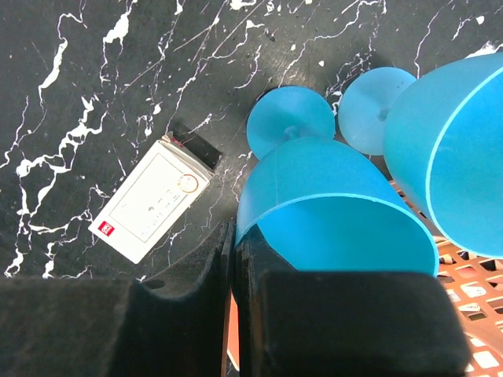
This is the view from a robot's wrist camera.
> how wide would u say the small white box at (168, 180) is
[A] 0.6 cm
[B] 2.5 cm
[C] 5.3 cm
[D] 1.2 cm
C
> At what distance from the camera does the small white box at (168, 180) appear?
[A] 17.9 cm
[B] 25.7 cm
B
